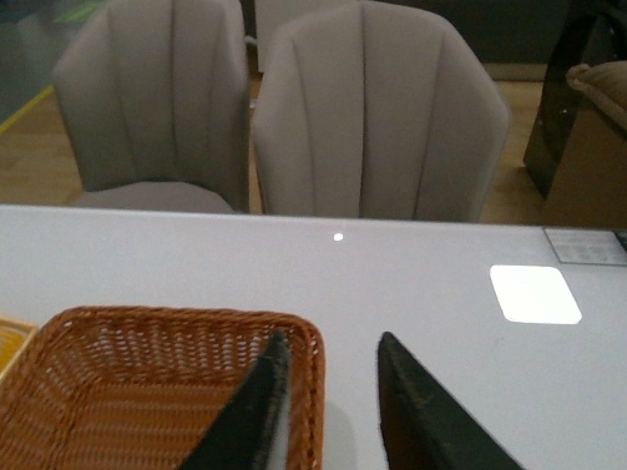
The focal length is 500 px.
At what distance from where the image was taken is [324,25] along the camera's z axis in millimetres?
906

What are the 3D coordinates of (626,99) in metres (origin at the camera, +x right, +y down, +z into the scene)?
(0.744, -0.324, 1.203)

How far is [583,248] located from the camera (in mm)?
648

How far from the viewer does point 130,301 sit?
0.536 metres

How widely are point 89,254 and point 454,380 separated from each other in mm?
456

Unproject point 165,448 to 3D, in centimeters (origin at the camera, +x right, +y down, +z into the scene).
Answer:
(-11.7, 16.9, 38.6)

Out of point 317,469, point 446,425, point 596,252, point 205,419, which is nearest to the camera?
point 446,425

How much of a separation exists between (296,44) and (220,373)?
26.24 inches

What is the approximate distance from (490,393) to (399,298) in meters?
0.143

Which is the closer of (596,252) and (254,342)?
(254,342)

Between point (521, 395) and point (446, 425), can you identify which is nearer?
point (446, 425)

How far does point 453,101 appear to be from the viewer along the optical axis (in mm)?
914

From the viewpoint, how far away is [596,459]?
420mm

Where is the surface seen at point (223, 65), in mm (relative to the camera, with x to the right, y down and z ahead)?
(-187, -352, 1021)

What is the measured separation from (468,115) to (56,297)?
29.08 inches

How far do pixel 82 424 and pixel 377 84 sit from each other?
741 millimetres

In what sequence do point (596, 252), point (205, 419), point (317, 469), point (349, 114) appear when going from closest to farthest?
1. point (317, 469)
2. point (205, 419)
3. point (596, 252)
4. point (349, 114)

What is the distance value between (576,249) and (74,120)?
1016mm

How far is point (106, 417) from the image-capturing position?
0.405 m

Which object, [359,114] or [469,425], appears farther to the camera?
[359,114]

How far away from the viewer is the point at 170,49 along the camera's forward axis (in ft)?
3.481

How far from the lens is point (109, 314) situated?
1.379 feet

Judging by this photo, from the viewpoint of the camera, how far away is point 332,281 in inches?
23.16
